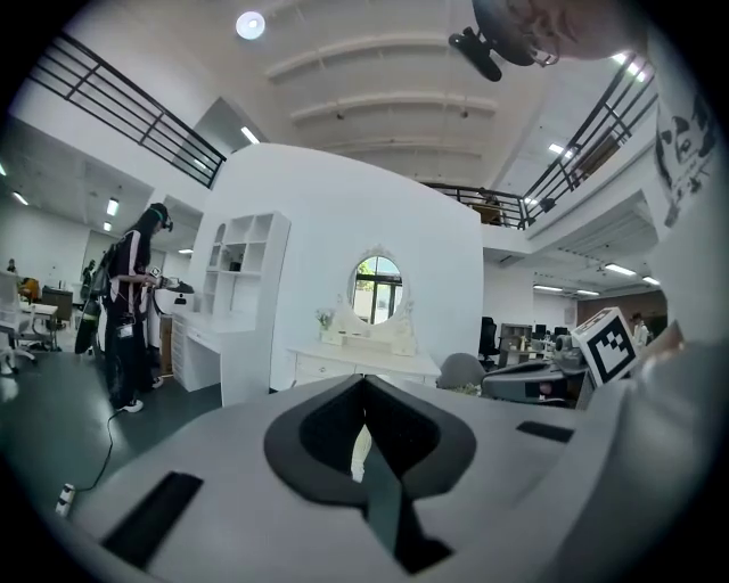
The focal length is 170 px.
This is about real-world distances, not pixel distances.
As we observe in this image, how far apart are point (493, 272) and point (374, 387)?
171.92 inches

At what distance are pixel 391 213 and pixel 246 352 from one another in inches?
71.06

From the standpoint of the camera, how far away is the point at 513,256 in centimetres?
293.7

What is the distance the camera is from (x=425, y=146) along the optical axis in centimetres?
388.8

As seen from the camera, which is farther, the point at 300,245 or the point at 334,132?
the point at 334,132

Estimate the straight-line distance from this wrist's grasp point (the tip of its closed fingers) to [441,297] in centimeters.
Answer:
137.8

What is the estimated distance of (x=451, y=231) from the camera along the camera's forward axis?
138.6 cm

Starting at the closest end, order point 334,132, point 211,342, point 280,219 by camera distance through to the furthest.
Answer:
point 211,342, point 280,219, point 334,132

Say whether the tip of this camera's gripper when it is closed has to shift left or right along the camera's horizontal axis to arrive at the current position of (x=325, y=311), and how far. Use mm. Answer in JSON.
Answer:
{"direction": "left", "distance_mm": 325}

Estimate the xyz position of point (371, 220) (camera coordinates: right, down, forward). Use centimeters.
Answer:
(7.6, -65.7, 152.1)

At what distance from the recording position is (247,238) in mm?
1544

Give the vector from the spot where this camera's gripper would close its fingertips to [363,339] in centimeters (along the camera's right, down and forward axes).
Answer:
(-0.5, 33.8, 124.3)

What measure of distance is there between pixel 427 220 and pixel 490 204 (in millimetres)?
3020

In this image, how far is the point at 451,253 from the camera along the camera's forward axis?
4.476 feet

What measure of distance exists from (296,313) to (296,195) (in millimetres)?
1344

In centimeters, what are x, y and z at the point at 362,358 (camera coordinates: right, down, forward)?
(-0.5, 43.6, 107.8)

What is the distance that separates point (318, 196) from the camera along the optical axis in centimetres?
169.4

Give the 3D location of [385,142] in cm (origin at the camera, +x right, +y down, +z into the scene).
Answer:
(63.2, -428.1, 403.5)

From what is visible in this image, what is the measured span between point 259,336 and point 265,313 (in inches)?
8.87

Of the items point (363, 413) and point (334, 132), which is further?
point (334, 132)

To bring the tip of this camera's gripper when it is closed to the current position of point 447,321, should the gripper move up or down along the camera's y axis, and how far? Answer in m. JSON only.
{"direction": "down", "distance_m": 0.194}

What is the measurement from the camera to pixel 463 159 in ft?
13.18

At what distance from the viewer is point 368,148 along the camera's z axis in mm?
4303

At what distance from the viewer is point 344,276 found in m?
1.50

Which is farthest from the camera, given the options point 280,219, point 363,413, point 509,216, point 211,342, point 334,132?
point 334,132

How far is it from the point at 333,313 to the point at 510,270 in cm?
409.7

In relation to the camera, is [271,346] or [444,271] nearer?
[444,271]
